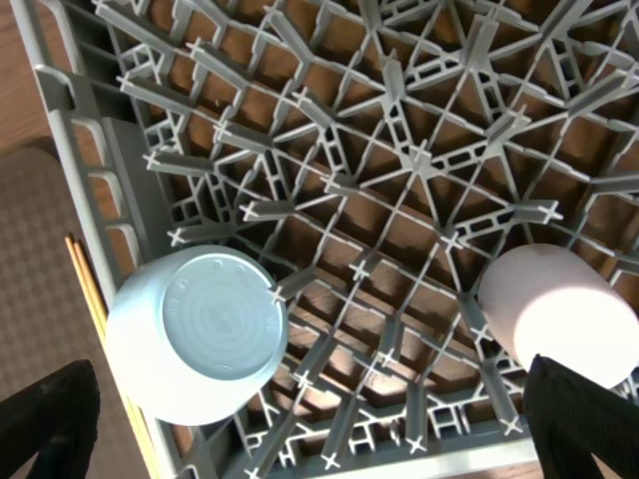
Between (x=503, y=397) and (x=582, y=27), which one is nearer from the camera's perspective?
(x=503, y=397)

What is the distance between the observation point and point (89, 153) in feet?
1.065

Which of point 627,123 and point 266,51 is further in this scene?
point 266,51

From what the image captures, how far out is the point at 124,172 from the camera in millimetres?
322

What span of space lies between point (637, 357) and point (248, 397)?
21.5cm

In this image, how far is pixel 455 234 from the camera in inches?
11.83

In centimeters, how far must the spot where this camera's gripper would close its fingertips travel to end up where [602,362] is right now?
18.0

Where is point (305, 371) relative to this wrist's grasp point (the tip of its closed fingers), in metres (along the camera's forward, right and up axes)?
(0.167, -0.007, -0.046)

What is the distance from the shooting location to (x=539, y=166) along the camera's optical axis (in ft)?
0.980

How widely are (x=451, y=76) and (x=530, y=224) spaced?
0.117 meters

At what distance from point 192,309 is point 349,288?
13.0cm

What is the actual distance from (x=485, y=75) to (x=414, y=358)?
21.4cm

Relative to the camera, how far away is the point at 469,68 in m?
0.292

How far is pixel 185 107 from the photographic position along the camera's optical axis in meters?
0.336

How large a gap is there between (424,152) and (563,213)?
10.9cm

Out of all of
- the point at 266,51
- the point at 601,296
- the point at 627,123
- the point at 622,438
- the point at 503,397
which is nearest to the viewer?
the point at 622,438

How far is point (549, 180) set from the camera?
11.82 inches

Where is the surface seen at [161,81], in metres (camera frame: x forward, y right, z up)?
(0.352, -0.130, 0.130)

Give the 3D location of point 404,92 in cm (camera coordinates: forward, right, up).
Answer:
(29.7, 5.8, 10.1)

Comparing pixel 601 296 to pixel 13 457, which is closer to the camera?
pixel 13 457

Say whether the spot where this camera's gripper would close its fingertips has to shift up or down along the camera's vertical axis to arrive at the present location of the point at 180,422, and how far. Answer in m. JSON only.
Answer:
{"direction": "down", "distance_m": 0.079}

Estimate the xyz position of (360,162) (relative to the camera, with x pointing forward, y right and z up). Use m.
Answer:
(0.326, 0.031, 0.058)

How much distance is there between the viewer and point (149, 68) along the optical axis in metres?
0.354

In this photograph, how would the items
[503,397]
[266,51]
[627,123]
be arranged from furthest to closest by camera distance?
[266,51] > [627,123] > [503,397]

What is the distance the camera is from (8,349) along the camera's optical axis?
424 mm

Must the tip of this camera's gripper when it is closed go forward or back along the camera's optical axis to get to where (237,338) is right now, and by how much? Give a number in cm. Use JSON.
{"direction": "forward", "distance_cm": 17.3}

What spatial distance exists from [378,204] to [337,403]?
0.540ft
